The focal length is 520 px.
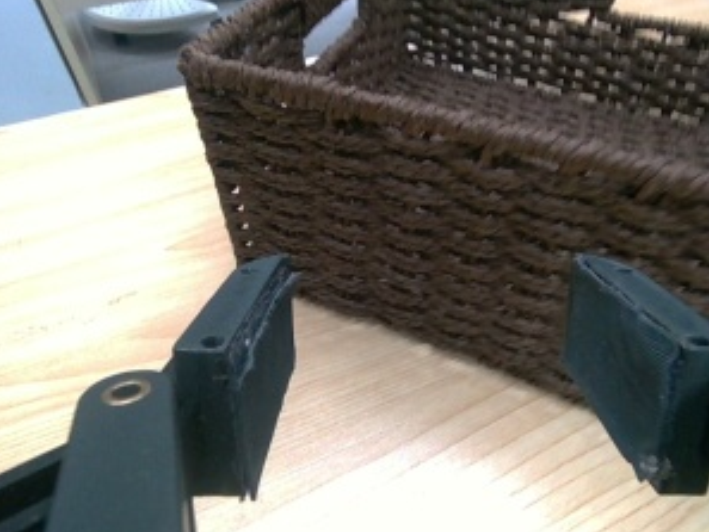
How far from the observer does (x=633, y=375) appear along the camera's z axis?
0.258ft

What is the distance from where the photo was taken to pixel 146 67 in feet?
5.353

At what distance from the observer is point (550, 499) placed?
7.75 inches

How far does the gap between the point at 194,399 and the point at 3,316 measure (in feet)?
0.803

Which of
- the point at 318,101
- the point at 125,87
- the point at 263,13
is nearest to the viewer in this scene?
the point at 318,101

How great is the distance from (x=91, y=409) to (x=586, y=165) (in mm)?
151

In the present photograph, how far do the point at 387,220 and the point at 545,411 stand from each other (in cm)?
10.8

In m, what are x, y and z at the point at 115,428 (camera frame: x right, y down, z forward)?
(-0.028, 0.019, 0.062)

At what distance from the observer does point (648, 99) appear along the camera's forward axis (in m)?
0.353

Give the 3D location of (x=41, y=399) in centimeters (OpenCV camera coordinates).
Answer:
(-13.7, 5.9, 23.2)

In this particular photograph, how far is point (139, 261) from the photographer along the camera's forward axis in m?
0.287

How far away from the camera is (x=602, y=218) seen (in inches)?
6.66

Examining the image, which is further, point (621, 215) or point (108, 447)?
point (621, 215)

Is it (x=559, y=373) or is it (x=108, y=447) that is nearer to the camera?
(x=108, y=447)

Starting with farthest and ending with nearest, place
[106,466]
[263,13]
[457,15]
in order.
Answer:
[457,15] > [263,13] > [106,466]

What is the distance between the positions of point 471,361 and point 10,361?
214mm

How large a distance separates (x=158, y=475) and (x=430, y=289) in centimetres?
17.6

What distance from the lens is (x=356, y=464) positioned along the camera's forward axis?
209 mm

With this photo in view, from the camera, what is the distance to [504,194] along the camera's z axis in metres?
0.180

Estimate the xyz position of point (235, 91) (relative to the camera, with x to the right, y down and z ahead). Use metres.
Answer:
(-0.046, -0.068, 0.201)

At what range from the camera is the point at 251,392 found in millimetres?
78

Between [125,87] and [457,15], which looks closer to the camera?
[457,15]

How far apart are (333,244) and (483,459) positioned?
0.110 meters
